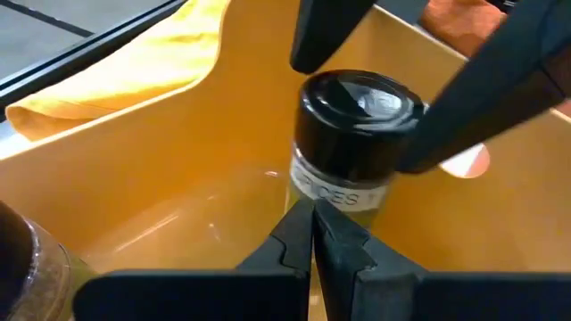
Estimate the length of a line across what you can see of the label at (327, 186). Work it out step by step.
Actual size ~ 3.7 cm
Edges: (290, 175), (379, 203)
Size in the image = sqrt((379 - 290)**2 + (203 - 175)**2) = 93 px
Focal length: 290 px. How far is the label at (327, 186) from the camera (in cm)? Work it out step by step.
Depth = focal length * actual size / size in the image = 290 * 3.7 / 93 = 11.5 cm
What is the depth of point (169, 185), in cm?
17.4
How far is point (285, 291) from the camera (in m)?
0.034
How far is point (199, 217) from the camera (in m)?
0.181
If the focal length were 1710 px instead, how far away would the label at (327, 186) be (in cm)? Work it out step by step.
Depth = focal length * actual size / size in the image = 1710 * 3.7 / 93 = 68.0 cm
